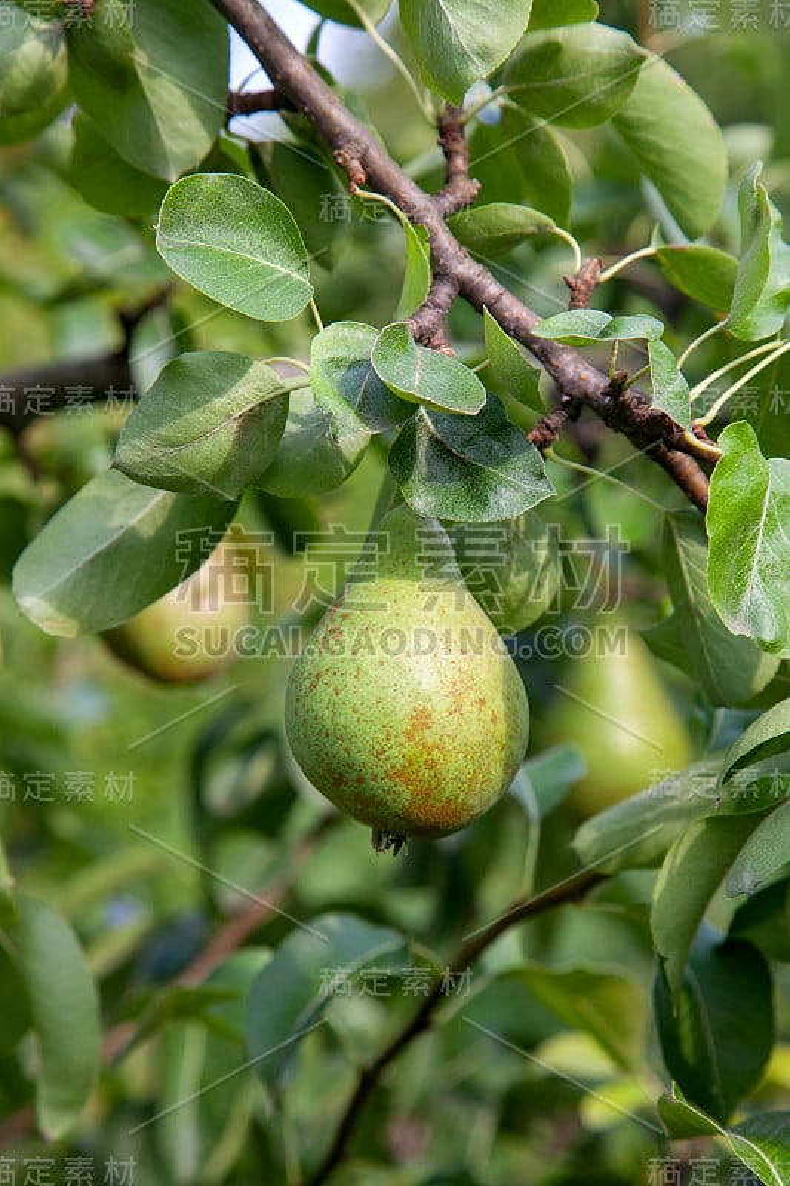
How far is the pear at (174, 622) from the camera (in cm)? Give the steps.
Opposite edges: (118, 661), (245, 564)
Real size ≈ 5.4 cm
Size in pixels = √((245 - 118)² + (661 - 564)²) = 160 px
Focal length ≈ 5310 px
Distance from the camera = focal length · real size / size in pixels = 5310 · 5.4 / 160 = 179.2 cm
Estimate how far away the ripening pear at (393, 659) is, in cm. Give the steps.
Opposite edges: (368, 544), (503, 796)
Real size ≈ 6.9 cm
Size in pixels = √((503 - 368)² + (796 - 544)²) = 286 px
Distance from the camera = focal length · real size / size in pixels = 5310 · 6.9 / 286 = 128.1 cm
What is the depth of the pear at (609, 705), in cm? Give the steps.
Opposite edges: (586, 631), (657, 778)
Real size ≈ 5.1 cm
Size in pixels = √((657 - 586)² + (778 - 631)²) = 163 px
Distance from the camera = focal length · real size / size in pixels = 5310 · 5.1 / 163 = 166.1 cm
